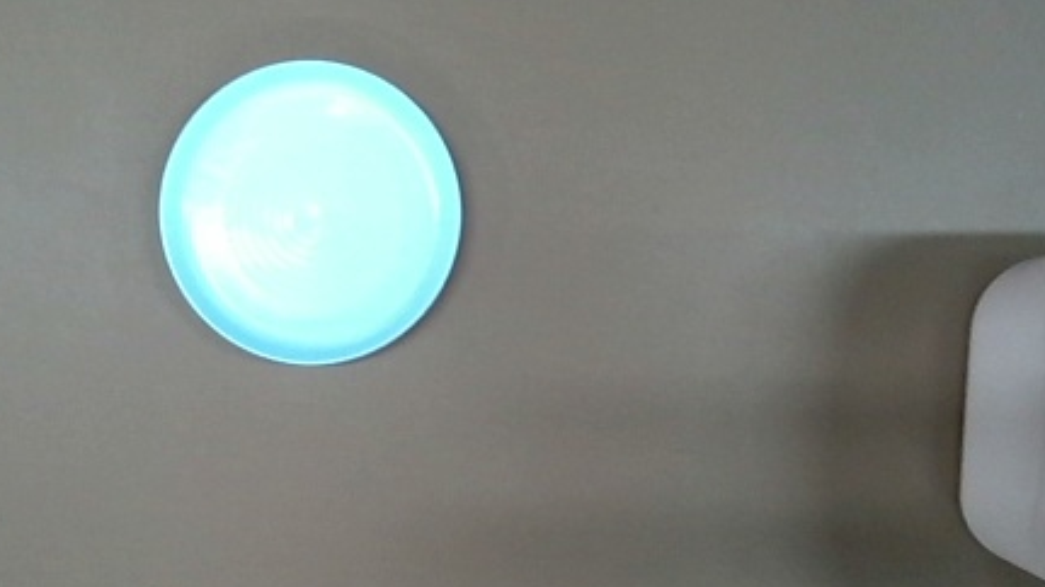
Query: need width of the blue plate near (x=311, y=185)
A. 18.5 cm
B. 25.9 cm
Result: A. 18.5 cm
